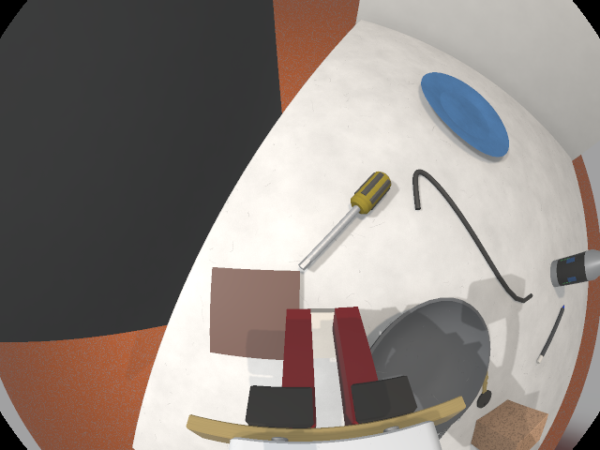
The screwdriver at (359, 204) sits 198 millimetres from the camera.
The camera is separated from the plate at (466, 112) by 268 millimetres.
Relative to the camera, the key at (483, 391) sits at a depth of 148 millimetres.
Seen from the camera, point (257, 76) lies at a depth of 571 millimetres.
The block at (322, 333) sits 150 millimetres from the camera.
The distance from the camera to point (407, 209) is 218 millimetres.
